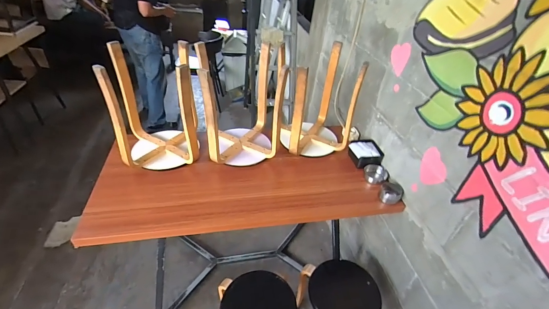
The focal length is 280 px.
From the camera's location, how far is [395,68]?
3.829 ft

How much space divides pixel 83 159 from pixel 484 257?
255.5 cm

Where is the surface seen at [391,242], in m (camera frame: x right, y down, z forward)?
(0.510, 0.383, 1.225)

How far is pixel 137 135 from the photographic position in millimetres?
1324

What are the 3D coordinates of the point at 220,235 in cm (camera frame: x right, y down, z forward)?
(-34.4, 52.0, 179.5)

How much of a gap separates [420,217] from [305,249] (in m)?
0.911

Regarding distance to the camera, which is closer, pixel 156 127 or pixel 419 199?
pixel 419 199

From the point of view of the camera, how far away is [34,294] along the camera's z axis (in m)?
1.446

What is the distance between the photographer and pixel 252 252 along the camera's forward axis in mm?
1715

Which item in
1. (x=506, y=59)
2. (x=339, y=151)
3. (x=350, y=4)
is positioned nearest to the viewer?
(x=506, y=59)

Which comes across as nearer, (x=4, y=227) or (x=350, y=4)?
(x=350, y=4)

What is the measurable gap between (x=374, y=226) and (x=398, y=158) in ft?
1.229

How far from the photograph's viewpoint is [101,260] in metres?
1.607

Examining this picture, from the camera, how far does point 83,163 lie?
2189 mm

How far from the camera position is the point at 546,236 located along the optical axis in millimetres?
651

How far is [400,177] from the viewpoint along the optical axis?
115.0cm

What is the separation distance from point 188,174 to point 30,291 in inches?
44.19

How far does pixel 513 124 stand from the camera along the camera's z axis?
70.8cm

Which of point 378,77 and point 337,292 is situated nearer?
point 337,292

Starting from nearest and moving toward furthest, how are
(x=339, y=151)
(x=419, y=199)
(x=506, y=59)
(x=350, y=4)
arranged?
(x=506, y=59) < (x=419, y=199) < (x=339, y=151) < (x=350, y=4)

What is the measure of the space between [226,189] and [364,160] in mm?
652

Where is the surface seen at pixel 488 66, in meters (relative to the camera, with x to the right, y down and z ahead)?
(0.590, -0.242, 0.771)

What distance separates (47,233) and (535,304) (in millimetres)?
2273
